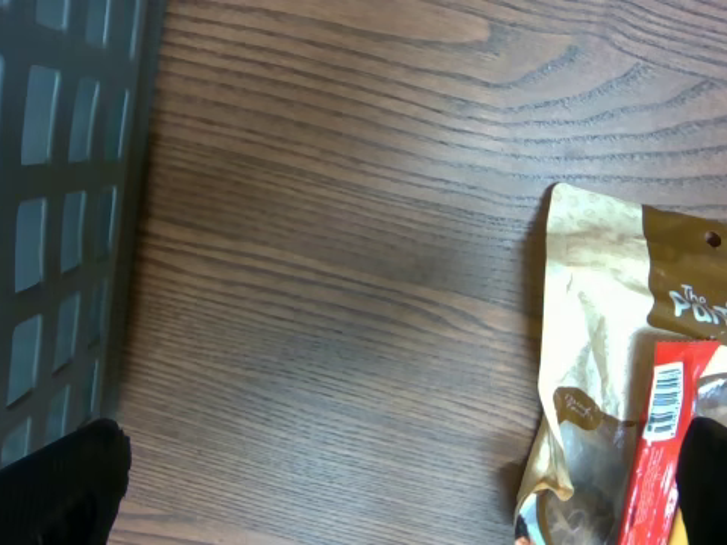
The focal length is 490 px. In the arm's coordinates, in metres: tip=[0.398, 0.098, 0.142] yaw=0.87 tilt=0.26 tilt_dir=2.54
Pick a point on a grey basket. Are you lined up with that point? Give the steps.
Grey basket: pixel (32, 68)
Going straight down, the gripper lands at: (400, 282)
Offset right in the picture ≈ -0.107 m
Offset up in the picture ≈ 0.081 m
Picture right, in the arm's axes = (cos(yaw), sin(yaw)) = (cos(0.87), sin(0.87)) = (0.645, 0.764)
Picture up, in the arm's axes = (-sin(yaw), cos(yaw)) = (-0.764, 0.645)
Move = offset right · picture right + offset up · picture up = -0.107 · (0.645, 0.764) + 0.081 · (-0.764, 0.645) = (-0.131, -0.030) m
Target = tip + move = (0.398, 0.098) + (-0.131, -0.030) = (0.267, 0.068) m
Length of the move = √((-0.131)² + (-0.030)²) = 0.134 m
Lined up (within 0.02 m)? 0.134 ≥ 0.02, so no
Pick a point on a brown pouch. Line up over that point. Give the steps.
Brown pouch: pixel (661, 274)
Going straight down, the gripper lands at: (400, 282)
Offset right in the picture ≈ 0.112 m
Offset up in the picture ≈ 0.011 m
Picture right, in the arm's axes = (cos(yaw), sin(yaw)) = (cos(0.87), sin(0.87)) = (0.645, 0.764)
Picture up, in the arm's axes = (-sin(yaw), cos(yaw)) = (-0.764, 0.645)
Move = offset right · picture right + offset up · picture up = 0.112 · (0.645, 0.764) + 0.011 · (-0.764, 0.645) = (0.064, 0.093) m
Target = tip + move = (0.398, 0.098) + (0.064, 0.093) = (0.462, 0.191) m
Length of the move = √(0.064² + 0.093²) = 0.113 m
Lined up to begin with (within 0.02 m)? 0.113 ≥ 0.02, so no
